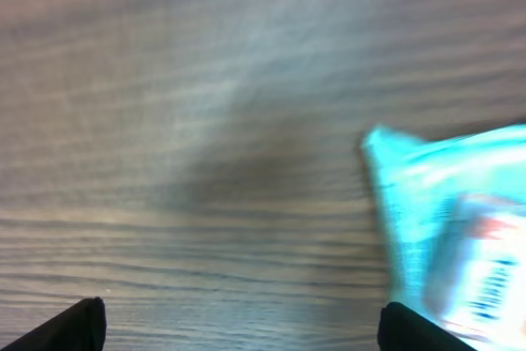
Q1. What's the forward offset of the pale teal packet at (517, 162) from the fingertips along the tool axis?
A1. 52 mm

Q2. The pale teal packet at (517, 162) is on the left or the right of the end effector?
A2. Right

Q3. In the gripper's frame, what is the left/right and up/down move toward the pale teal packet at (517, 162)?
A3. 103 mm right / 27 mm up

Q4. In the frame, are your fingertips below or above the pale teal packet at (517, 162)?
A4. Below

